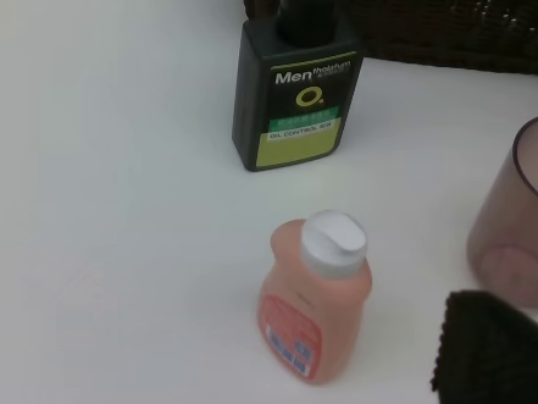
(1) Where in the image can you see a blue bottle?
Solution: Not visible
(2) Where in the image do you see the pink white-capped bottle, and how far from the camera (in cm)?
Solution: column 312, row 311, 38.7cm
